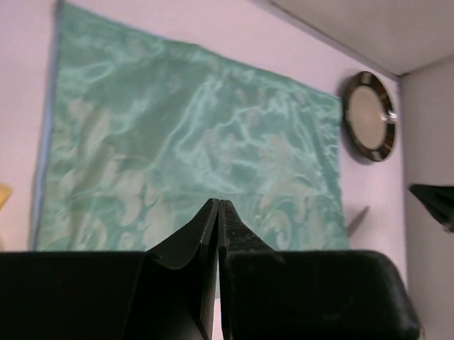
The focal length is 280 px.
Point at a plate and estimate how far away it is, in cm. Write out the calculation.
Position in the image: (369, 116)
Opposite edges: (355, 76), (384, 159)
Apparent size = sqrt((384 - 355)**2 + (159 - 76)**2) = 88 px
Real size ~ 21.7 cm
Depth = focal length * real size / apparent size = 280 * 21.7 / 88 = 69.0 cm
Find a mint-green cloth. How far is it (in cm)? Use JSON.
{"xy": [166, 125], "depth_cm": 38.7}
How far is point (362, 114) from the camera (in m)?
0.676
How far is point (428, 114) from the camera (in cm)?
79.0
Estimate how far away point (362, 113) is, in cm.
67.7
